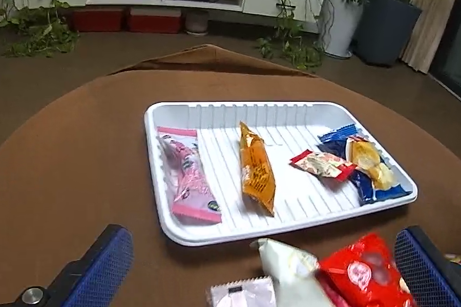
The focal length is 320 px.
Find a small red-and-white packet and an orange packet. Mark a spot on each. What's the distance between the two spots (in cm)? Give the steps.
Small red-and-white packet: at (321, 163), depth: about 38.2 cm
Orange packet: at (256, 168), depth: about 33.2 cm
Difference in the image plane: about 7.8 cm
Depth difference = 38.2 - 33.2 = 5.0 cm
Straight-line distance = sqrt(difference in the image plane^2 + depth difference^2) = sqrt(7.8^2 + 5.0^2) = 9.3 cm
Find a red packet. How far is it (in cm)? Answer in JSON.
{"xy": [381, 295], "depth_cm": 19.4}
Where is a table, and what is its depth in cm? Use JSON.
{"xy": [68, 168], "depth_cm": 29.8}
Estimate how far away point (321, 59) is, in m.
2.115
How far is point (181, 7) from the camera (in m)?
1.857
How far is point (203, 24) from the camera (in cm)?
196.5
